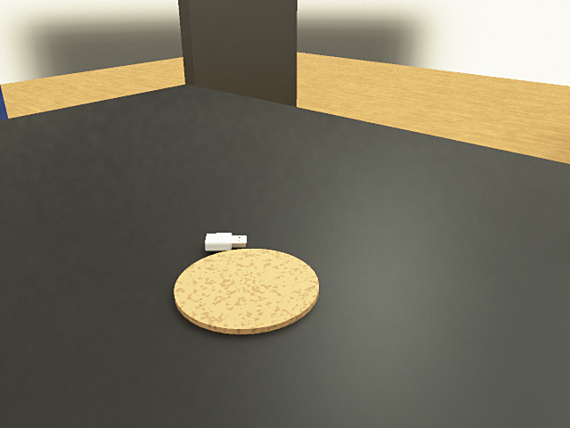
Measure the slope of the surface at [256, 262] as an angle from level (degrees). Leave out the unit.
0
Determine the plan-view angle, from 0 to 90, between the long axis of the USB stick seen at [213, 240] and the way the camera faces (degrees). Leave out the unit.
88
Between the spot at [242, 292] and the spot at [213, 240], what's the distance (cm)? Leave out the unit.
7.2
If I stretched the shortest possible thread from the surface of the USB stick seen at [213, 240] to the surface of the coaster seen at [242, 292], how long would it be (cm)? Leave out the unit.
0.4
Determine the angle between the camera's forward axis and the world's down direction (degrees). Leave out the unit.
65
